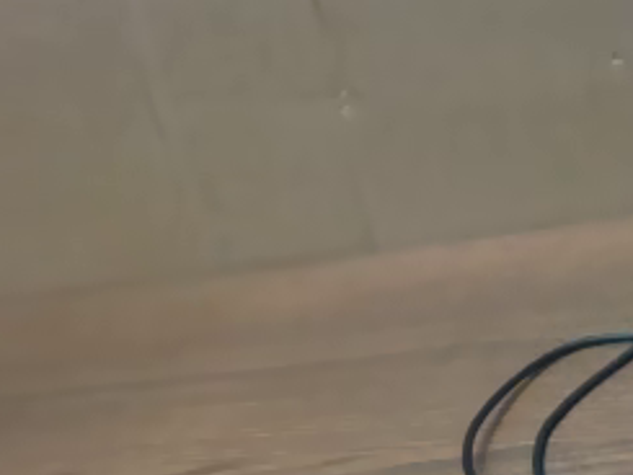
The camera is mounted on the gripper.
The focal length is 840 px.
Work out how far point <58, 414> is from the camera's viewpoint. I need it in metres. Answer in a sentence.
Point <58, 414> sits about 0.548 meters away.
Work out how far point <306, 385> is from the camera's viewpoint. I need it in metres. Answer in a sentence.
Point <306, 385> sits about 0.497 meters away.
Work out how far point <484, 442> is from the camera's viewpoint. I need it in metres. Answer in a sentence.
Point <484, 442> sits about 0.404 meters away.
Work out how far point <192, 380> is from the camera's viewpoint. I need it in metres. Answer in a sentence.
Point <192, 380> sits about 0.541 meters away.
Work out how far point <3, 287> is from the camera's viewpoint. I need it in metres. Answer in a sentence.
Point <3, 287> sits about 0.767 meters away.
